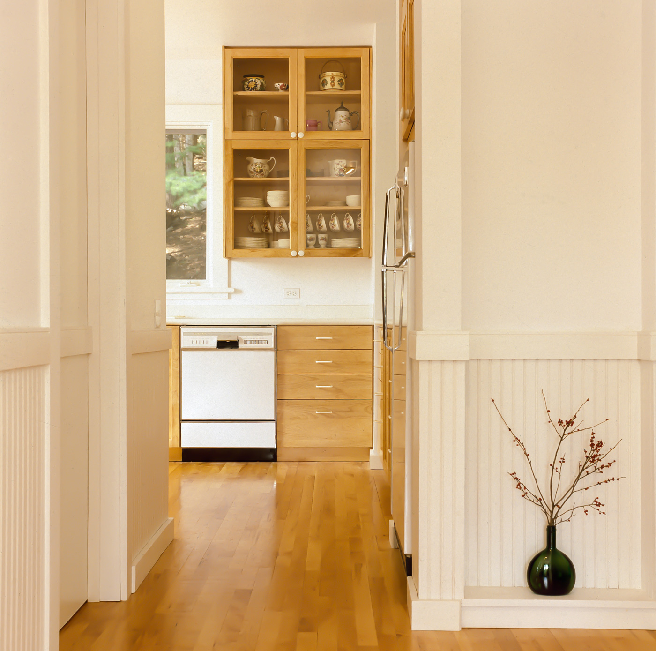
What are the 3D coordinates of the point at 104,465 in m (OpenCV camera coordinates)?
(-0.72, 0.45, 2.05)

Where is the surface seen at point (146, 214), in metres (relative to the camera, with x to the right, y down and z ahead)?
(-0.67, -0.41, 2.36)

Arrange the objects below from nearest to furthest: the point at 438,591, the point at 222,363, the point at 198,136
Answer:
the point at 438,591 < the point at 222,363 < the point at 198,136

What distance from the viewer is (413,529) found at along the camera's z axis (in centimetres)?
203

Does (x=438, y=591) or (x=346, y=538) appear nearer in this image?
(x=438, y=591)

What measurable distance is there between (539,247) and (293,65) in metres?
2.99

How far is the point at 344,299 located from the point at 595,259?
9.31 feet

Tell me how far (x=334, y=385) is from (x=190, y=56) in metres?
2.58

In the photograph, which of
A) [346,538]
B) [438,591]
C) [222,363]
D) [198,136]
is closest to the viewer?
[438,591]

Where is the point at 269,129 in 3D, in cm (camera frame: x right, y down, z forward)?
(-41, -137, 445)

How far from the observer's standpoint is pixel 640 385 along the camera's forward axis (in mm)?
1929

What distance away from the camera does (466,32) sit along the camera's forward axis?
190 cm

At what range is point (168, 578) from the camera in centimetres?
221

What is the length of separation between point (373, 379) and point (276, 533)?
1.58 m

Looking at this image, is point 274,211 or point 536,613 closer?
point 536,613

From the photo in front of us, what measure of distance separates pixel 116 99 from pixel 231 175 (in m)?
2.37

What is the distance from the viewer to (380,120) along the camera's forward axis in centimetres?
418

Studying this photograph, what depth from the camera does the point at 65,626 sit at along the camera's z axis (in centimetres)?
185

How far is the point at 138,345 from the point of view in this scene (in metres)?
2.21

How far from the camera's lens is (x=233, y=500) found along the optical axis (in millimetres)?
3182

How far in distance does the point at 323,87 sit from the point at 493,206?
281 cm

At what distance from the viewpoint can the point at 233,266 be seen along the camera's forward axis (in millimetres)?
4719
